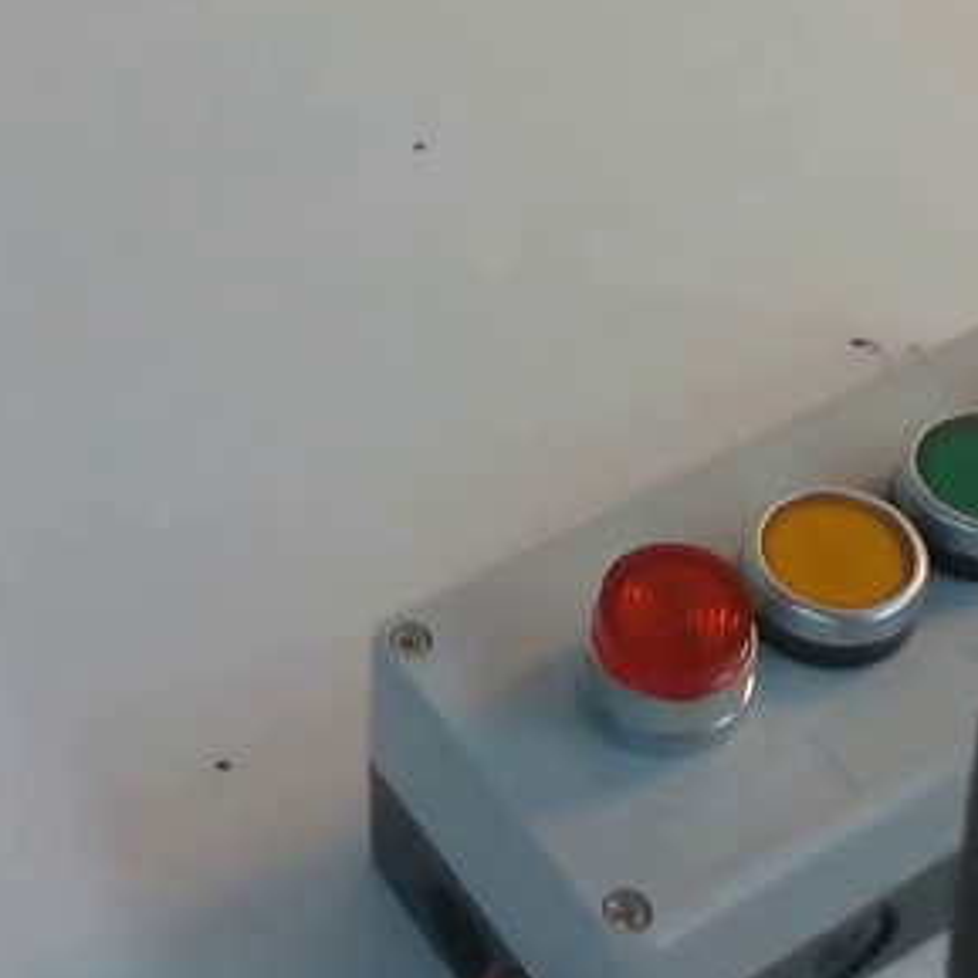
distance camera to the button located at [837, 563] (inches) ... 13
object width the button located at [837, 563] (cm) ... 3
